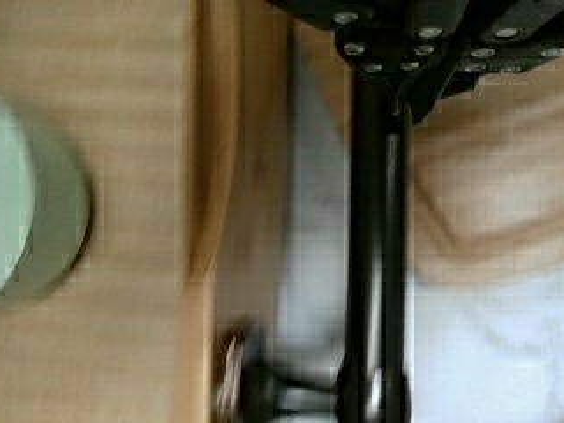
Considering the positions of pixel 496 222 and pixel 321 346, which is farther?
pixel 321 346

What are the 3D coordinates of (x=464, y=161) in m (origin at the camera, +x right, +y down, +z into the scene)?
(0.087, -0.024, 0.256)

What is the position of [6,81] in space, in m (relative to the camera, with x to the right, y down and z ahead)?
(-0.147, -0.069, 0.295)

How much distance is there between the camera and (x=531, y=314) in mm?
261

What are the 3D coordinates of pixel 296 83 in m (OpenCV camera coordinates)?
(0.008, -0.068, 0.290)

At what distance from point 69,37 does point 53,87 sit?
0.027 metres

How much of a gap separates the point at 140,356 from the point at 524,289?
191 millimetres

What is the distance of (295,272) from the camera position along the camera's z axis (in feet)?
0.950

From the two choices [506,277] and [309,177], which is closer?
[506,277]

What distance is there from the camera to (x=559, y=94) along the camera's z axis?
248 millimetres

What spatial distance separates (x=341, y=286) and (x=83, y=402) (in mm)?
142

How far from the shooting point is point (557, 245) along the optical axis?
0.814 ft

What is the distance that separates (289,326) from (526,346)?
0.118 m

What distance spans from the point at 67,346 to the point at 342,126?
180 mm

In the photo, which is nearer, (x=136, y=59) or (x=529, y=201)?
(x=529, y=201)

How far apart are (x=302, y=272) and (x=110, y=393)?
0.371 feet

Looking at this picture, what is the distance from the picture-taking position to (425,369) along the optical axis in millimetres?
272

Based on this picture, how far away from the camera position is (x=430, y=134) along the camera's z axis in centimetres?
25.9

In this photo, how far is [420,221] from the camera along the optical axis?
0.259m

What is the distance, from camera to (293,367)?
11.42 inches

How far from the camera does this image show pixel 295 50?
0.290 meters
